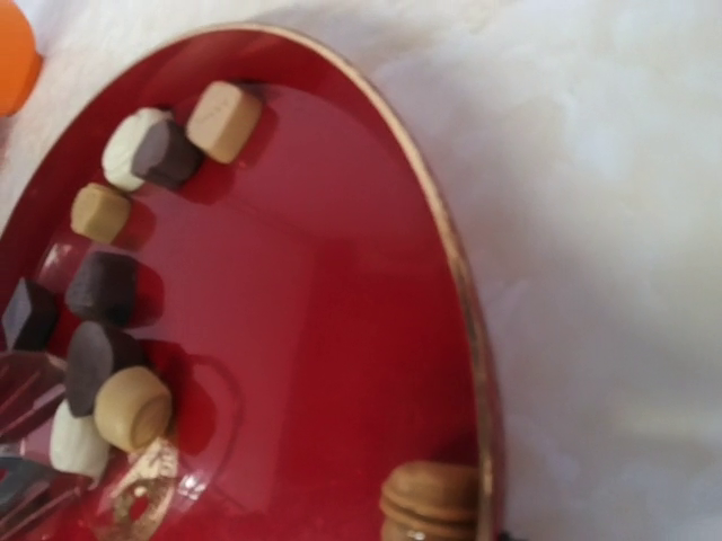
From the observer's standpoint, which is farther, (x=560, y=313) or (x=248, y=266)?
(x=248, y=266)

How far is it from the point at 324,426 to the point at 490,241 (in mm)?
61

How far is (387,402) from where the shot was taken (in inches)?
5.18

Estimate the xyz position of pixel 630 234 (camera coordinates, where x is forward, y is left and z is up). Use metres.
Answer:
(0.110, -0.056, 0.007)

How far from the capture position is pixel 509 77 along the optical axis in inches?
5.41

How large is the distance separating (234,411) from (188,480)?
0.093 feet

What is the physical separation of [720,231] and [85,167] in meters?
0.258

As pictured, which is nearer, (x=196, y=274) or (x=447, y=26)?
(x=447, y=26)

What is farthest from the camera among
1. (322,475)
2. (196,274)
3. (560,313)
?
(196,274)

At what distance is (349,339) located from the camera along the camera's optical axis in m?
0.143

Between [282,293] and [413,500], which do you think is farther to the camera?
[282,293]

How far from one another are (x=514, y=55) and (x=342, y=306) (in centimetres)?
7.8

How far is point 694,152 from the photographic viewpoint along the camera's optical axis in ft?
0.345

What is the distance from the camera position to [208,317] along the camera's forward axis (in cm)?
18.0

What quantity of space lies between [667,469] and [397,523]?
0.051 meters

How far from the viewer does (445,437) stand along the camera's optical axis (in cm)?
12.0

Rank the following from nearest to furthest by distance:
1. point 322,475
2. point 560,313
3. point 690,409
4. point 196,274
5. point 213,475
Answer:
point 690,409, point 560,313, point 322,475, point 213,475, point 196,274

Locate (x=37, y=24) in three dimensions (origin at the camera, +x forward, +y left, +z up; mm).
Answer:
(459, 288, 224)

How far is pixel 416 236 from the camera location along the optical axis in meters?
0.138

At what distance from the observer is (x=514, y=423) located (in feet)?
0.377

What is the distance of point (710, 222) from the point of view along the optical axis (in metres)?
0.100

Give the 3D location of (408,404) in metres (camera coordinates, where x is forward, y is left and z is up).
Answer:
(0.128, -0.012, -0.030)

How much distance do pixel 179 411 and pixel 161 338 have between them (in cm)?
2.9
